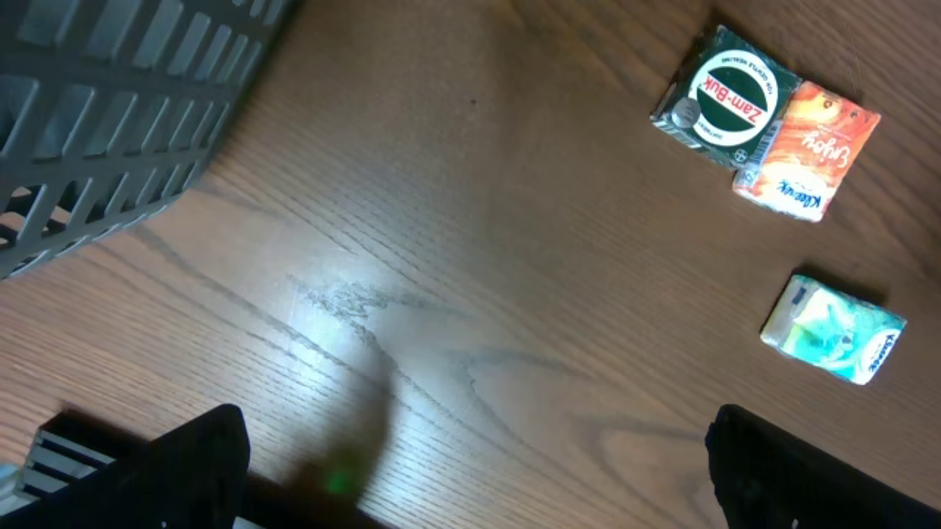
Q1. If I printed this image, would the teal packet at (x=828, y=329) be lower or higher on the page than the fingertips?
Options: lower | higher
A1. higher

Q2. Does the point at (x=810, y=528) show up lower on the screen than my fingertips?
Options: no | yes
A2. yes

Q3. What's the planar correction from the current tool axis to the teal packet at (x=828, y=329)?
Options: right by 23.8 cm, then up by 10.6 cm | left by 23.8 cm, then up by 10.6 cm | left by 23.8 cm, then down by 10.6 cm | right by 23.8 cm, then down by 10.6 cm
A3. right by 23.8 cm, then down by 10.6 cm

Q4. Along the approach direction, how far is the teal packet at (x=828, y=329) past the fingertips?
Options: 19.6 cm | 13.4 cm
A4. 19.6 cm

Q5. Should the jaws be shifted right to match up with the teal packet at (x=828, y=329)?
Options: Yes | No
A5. Yes

